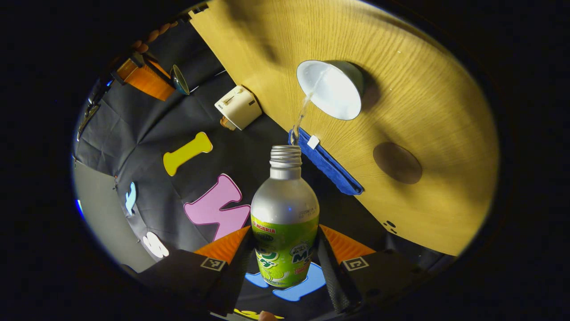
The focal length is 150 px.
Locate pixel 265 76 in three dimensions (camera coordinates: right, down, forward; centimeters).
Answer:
(-5.8, -24.7, 30.0)

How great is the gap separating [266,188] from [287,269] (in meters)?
0.089

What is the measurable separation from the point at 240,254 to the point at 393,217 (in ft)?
1.491

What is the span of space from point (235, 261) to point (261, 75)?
0.411 metres

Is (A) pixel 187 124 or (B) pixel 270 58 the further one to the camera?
(A) pixel 187 124

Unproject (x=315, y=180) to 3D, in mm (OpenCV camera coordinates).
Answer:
(106, 74, 543)

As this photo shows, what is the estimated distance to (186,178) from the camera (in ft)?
1.855

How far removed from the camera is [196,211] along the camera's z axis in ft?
1.656

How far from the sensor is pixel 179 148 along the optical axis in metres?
0.618

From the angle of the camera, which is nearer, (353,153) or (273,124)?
(353,153)

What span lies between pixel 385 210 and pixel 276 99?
0.517 m

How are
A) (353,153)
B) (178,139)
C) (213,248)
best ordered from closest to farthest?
(213,248) < (353,153) < (178,139)

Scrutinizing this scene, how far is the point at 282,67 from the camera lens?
208mm

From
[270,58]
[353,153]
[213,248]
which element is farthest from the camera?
[353,153]

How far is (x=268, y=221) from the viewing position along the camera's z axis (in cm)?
9.2

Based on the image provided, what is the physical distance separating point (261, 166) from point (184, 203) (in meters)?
0.436

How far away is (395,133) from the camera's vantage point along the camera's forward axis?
0.140m

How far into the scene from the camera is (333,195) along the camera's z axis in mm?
522

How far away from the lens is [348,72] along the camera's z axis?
8.6 cm

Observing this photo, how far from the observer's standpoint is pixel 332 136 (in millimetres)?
311

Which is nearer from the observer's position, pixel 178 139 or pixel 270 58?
pixel 270 58

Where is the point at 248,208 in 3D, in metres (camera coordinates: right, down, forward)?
(-0.152, 0.196, 0.513)
